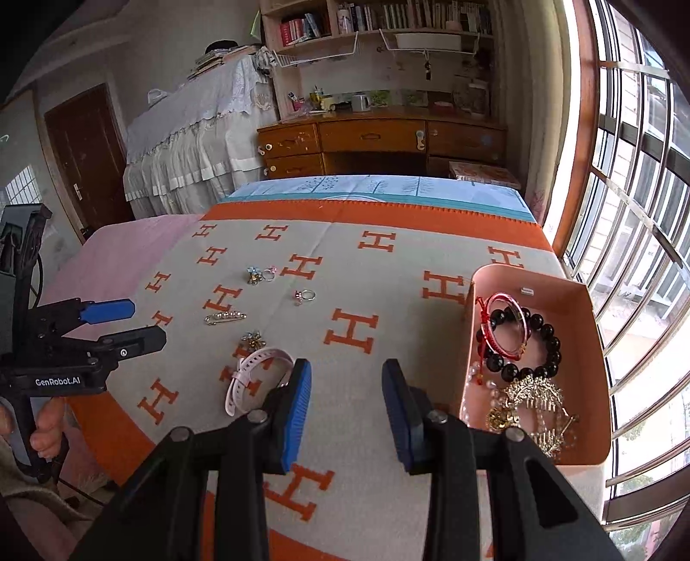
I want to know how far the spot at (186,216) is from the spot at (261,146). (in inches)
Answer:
23.4 inches.
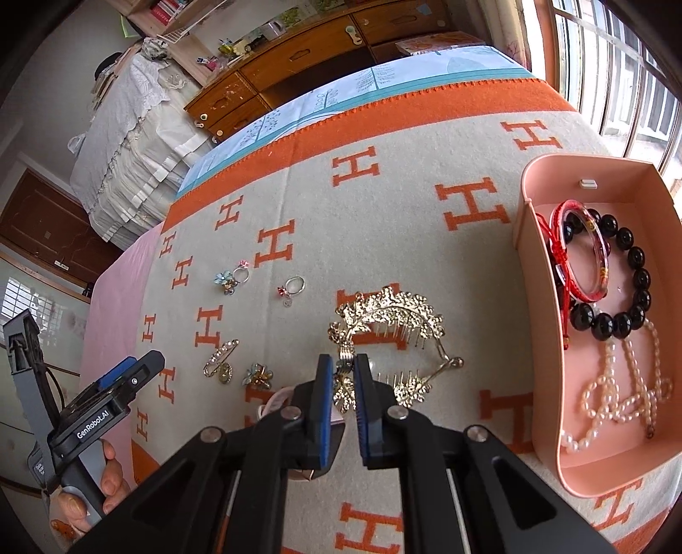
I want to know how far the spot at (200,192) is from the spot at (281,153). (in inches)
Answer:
7.3 inches.
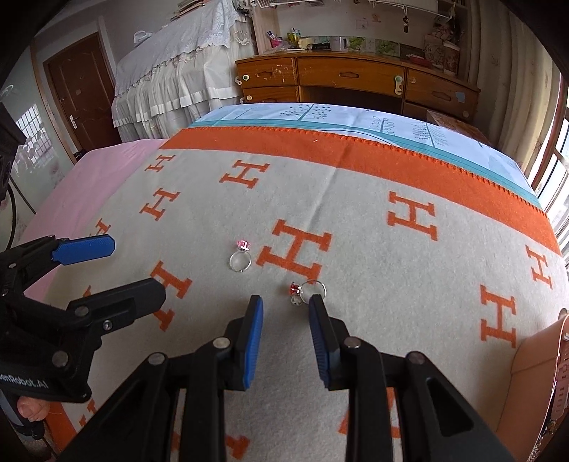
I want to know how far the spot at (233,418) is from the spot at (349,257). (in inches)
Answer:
5.1 inches.
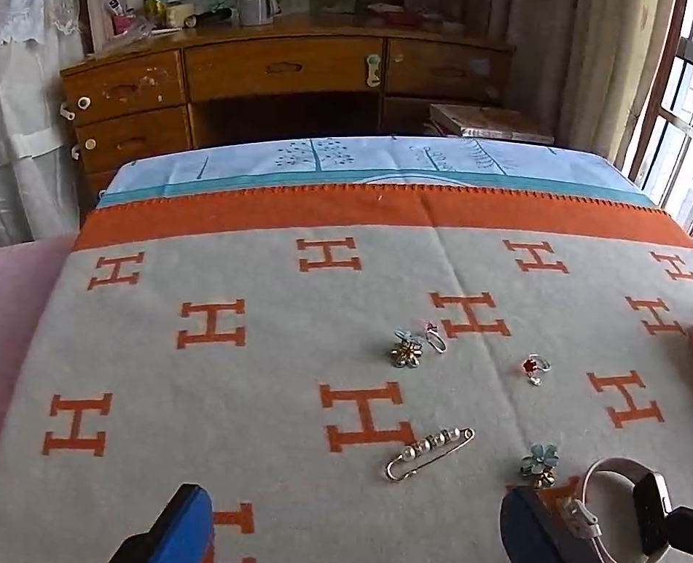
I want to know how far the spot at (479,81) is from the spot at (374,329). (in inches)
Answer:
41.3 inches.
